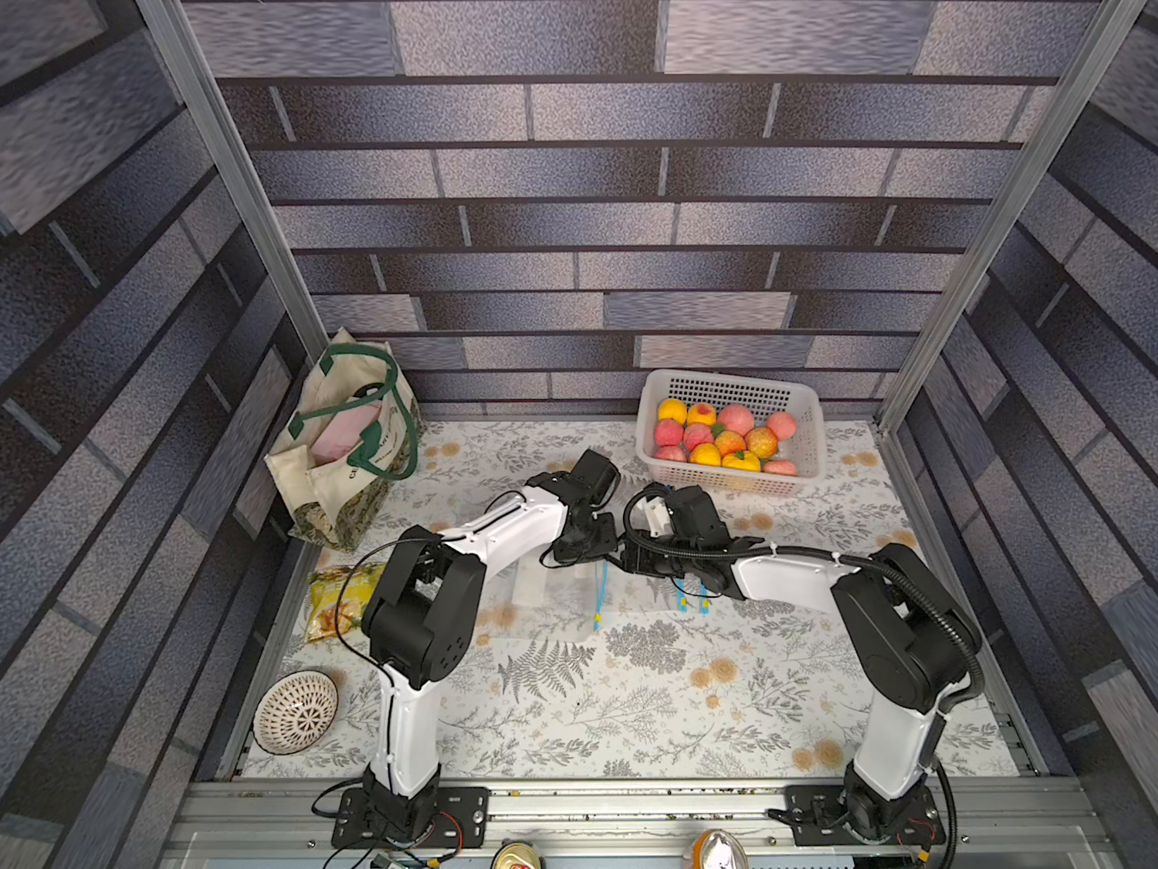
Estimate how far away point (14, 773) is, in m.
0.54
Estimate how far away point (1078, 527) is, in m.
0.78
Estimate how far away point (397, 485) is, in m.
1.12
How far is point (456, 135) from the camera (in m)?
0.84
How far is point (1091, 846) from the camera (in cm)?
73.6
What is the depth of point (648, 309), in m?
1.07
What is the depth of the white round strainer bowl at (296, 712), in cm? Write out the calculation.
Real size ≈ 11.4 cm
Edge pixels: (296, 670), (296, 753)
Size in the image = 753 - 670 = 83 px
Focal length ≈ 560 px
Distance from the camera = focal length * real size / size in the image = 560 * 11.4 / 83 = 76.9 cm
